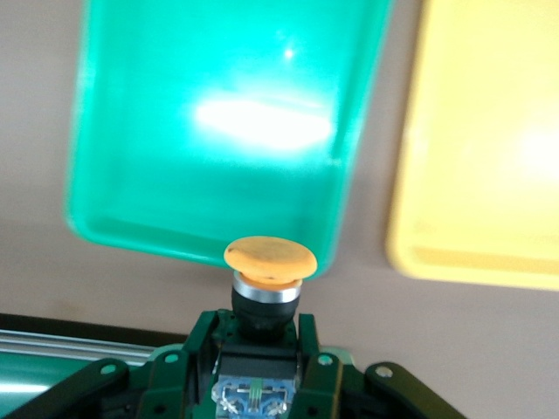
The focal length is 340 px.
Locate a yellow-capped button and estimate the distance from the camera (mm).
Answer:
[269, 260], 142 mm

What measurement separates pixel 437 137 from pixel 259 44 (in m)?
0.194

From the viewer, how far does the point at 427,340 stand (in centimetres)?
37.5

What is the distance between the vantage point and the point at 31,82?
315mm

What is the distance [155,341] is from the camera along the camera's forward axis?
36.5cm

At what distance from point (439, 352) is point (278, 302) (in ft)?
1.064

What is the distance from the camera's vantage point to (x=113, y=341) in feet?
1.178

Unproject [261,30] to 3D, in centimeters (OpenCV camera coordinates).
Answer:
(-1.9, -16.7, 31.2)

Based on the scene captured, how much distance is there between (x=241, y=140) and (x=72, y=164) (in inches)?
6.17

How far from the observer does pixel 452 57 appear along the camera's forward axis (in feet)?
1.049

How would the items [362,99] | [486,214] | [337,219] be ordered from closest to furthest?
[362,99] → [337,219] → [486,214]

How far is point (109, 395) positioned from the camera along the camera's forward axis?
0.331 feet

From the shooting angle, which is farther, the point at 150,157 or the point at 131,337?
the point at 131,337

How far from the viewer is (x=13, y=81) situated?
1.031 feet

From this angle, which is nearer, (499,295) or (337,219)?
(337,219)

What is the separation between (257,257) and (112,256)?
0.265 meters

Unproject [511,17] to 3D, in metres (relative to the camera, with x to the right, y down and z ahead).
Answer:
(0.216, -0.182, 0.315)

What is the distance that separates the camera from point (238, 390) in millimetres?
139
